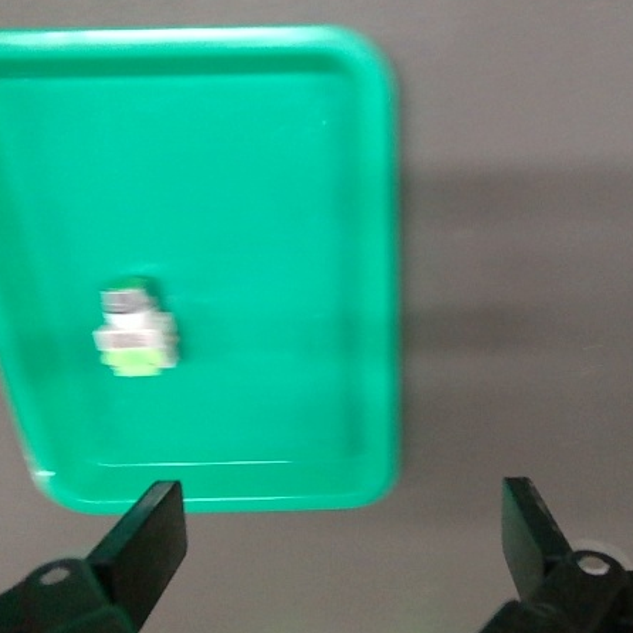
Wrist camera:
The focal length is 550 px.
Would the tool's pointing direction hit within 43mm of the green tray at [364, 246]?
(1) Yes
(2) No
2
Approach-axis distance from fingertips to the green tray at [364, 246], please.
(1) 184mm
(2) 871mm
(3) 84mm
(4) 400mm
1
